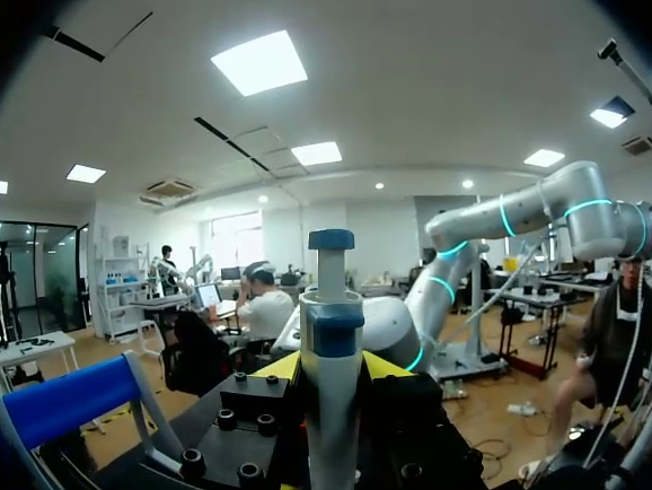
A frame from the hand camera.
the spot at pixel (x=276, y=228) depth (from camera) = 5.5 metres
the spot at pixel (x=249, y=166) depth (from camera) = 3.3 metres
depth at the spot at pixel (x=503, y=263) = 4.1 metres
